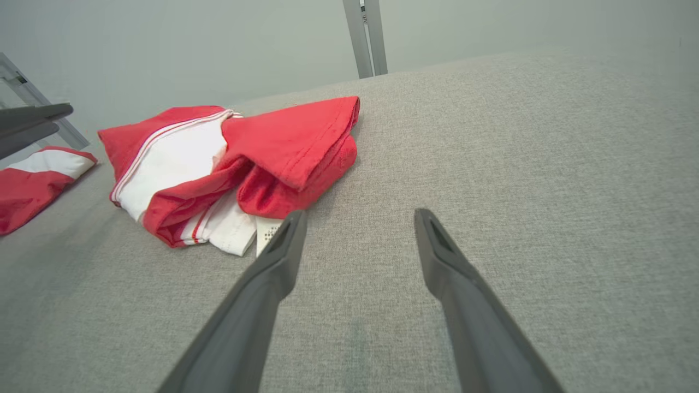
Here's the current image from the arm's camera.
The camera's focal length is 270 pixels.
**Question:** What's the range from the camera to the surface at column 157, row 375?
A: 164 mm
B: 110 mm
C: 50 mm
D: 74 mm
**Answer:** A

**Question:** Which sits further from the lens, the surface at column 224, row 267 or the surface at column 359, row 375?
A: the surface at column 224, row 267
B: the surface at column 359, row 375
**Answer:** A

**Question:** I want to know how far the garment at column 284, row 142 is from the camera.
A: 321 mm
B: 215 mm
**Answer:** B

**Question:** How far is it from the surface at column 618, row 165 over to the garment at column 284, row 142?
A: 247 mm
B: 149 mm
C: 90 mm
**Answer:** A

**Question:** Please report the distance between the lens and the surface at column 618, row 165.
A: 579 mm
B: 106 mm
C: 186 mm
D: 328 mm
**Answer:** C

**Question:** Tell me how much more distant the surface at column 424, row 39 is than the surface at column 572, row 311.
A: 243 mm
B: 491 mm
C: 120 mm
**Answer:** B

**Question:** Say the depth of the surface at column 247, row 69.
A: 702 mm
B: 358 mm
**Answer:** A

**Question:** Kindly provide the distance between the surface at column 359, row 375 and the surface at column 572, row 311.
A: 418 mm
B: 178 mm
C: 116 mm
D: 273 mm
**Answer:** C

